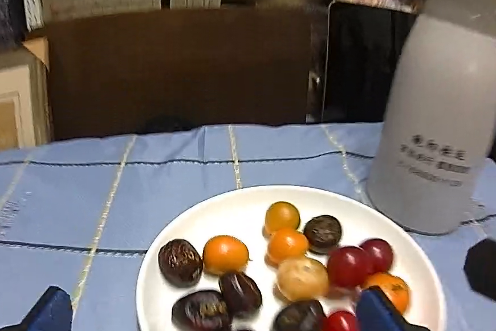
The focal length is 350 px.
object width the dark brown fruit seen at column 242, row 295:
1.1 inches
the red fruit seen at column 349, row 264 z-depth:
10.5 inches
